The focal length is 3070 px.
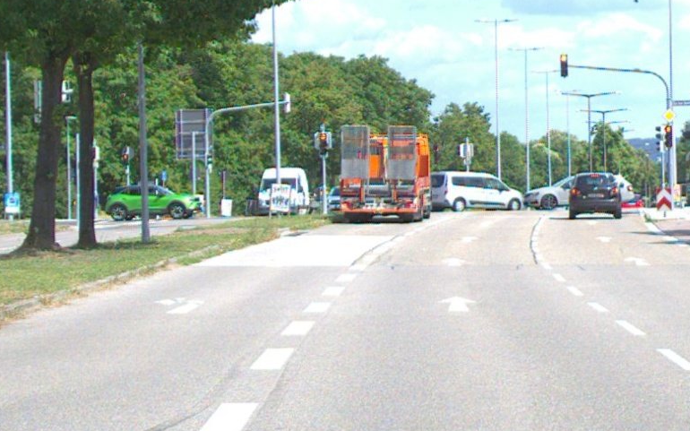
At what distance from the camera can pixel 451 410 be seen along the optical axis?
20223 millimetres

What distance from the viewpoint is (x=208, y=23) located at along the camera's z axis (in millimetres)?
65010

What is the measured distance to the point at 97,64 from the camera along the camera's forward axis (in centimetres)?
6222

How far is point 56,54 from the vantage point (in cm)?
5990

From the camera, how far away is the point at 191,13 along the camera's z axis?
62412 millimetres

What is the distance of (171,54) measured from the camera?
71407mm
